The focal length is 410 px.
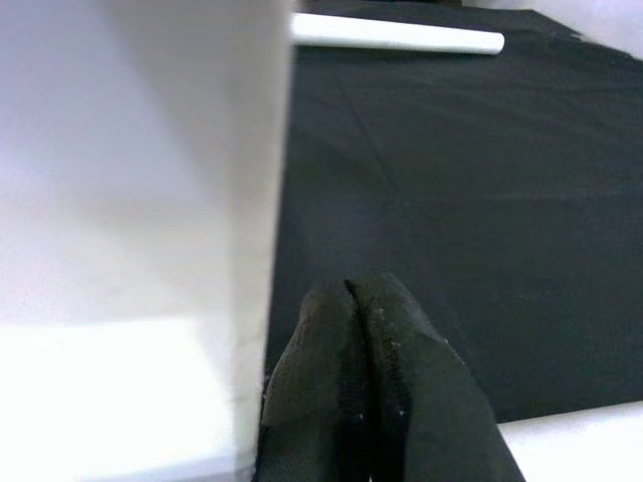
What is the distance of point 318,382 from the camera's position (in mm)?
63

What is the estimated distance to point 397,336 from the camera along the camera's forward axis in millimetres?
67

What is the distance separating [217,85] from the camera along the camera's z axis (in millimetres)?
41

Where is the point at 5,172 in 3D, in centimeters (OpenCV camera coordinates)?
(-3.6, -0.8, 4.5)

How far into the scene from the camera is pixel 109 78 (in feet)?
0.132

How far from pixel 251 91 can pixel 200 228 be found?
19 mm

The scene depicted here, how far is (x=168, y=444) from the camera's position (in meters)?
0.068

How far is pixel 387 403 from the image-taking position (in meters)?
0.063

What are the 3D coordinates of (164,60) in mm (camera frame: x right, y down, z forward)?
(-16, -18, 39)

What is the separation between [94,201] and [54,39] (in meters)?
0.018

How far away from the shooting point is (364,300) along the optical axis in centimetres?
7.8

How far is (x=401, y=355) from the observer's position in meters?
0.064

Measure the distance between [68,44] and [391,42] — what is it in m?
0.513

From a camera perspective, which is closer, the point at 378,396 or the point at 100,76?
the point at 100,76

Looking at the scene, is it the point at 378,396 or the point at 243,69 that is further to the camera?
the point at 378,396

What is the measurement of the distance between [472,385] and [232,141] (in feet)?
0.160

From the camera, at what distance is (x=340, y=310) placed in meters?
0.076

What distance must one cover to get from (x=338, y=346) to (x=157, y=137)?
0.143ft

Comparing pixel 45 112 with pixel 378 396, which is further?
pixel 378 396

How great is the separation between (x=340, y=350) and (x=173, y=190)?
0.124 feet

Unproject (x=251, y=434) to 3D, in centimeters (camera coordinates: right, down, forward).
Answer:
(-1.1, 3.0, 6.3)
